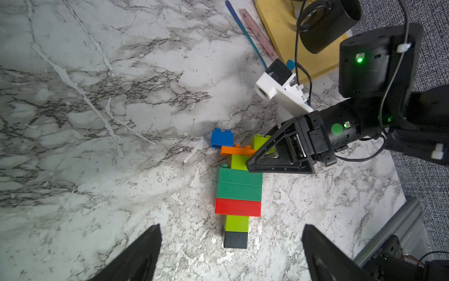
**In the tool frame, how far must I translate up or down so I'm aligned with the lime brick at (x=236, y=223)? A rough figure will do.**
Go 4 in down.

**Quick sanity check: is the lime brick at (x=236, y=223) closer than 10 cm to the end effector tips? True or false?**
false

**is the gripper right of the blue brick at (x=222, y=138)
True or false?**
true

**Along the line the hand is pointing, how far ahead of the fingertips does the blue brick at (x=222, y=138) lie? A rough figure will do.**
Still 6 in.

